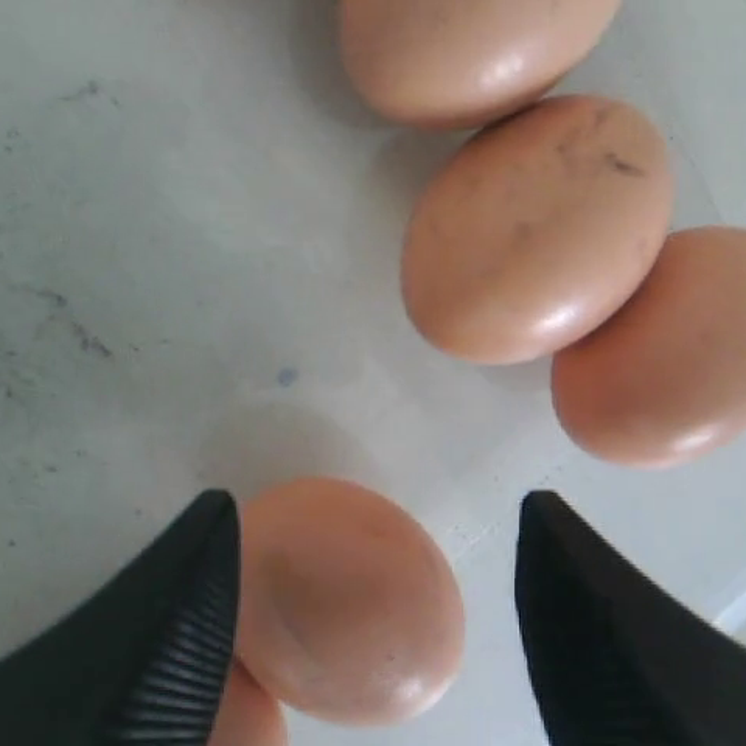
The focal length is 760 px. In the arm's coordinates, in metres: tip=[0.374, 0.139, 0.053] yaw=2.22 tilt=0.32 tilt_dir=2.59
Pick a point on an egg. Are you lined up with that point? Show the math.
Egg: pixel (345, 597)
Where the gripper would land: (338, 468)
Gap right in the image ≈ -0.003 m
Gap up in the image ≈ -0.015 m
Image right, in the arm's axes = (cos(yaw), sin(yaw)) = (cos(2.22), sin(2.22)) = (-0.605, 0.797)
Image up, in the arm's axes = (-sin(yaw), cos(yaw)) = (-0.797, -0.605)
Move = gap right × image right + gap up × image up = -0.003 × (-0.605, 0.797) + (-0.015) × (-0.797, -0.605) = (0.014, 0.007) m
New position = tip + move = (0.374, 0.139) + (0.014, 0.007) = (0.388, 0.146) m
Distance to move = √(0.014² + 0.007²) = 0.016 m
Lined up (within 0.02 m)? 0.016 < 0.02, so yes
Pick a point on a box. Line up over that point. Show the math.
Box: pixel (81, 280)
Where the gripper would land: (338, 468)
Gap right in the image ≈ -0.045 m
Gap up in the image ≈ 0.033 m
Image right, in the arm's axes = (cos(yaw), sin(yaw)) = (cos(2.22), sin(2.22)) = (-0.605, 0.797)
Image up, in the arm's axes = (-sin(yaw), cos(yaw)) = (-0.797, -0.605)
Move = gap right × image right + gap up × image up = -0.045 × (-0.605, 0.797) + 0.033 × (-0.797, -0.605) = (0.001, -0.056) m
New position = tip + move = (0.374, 0.139) + (0.001, -0.056) = (0.375, 0.083) m
Distance to move = √(0.001² + (-0.056)²) = 0.056 m
Lined up before moving (within 0.02 m)? 0.056 ≥ 0.02, so no
